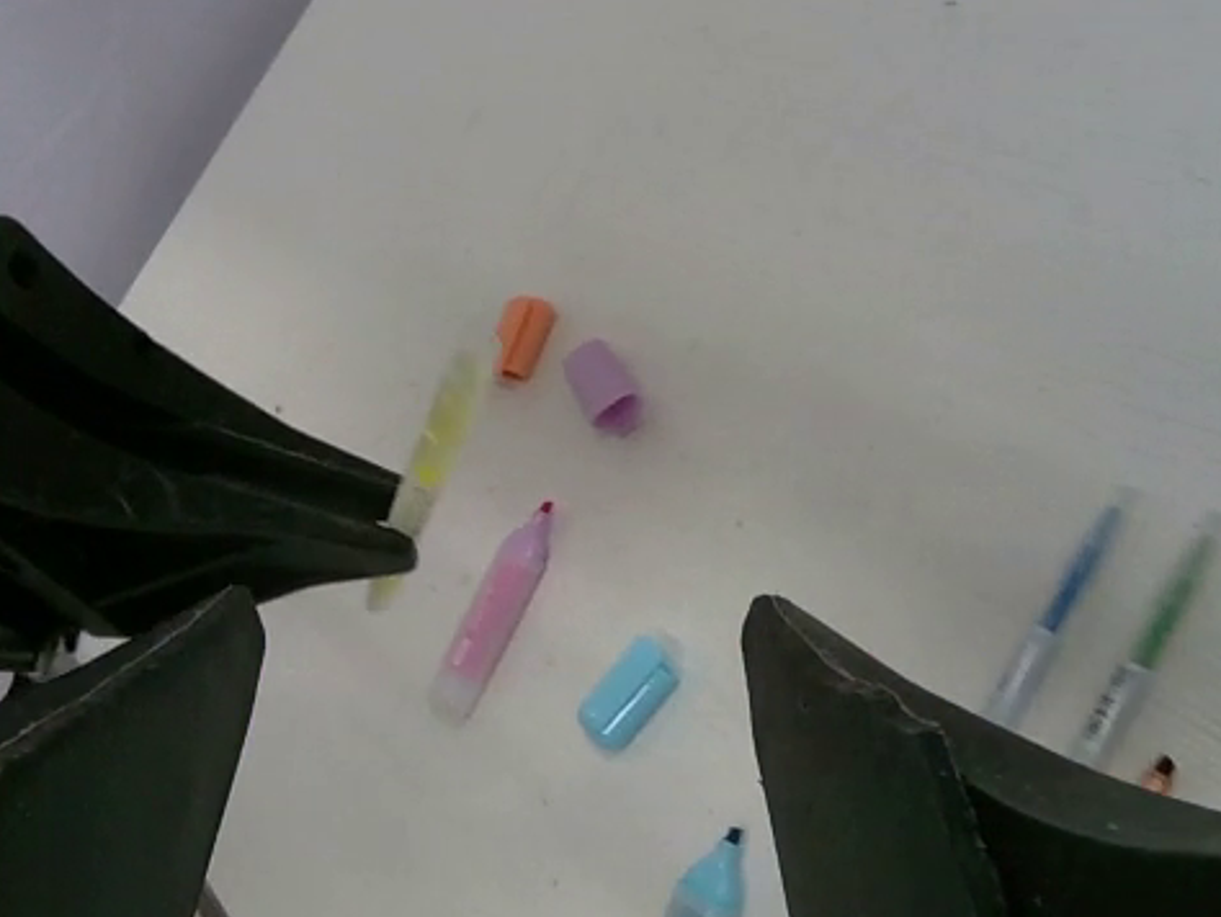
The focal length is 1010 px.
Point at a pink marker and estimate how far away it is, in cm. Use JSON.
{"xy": [511, 578], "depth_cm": 44.7}
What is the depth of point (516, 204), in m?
0.546
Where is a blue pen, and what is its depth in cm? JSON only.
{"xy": [1016, 691], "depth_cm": 32.5}
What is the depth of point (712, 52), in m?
0.500
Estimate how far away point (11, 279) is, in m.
0.202
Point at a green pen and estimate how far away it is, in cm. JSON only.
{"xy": [1129, 681], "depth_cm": 30.6}
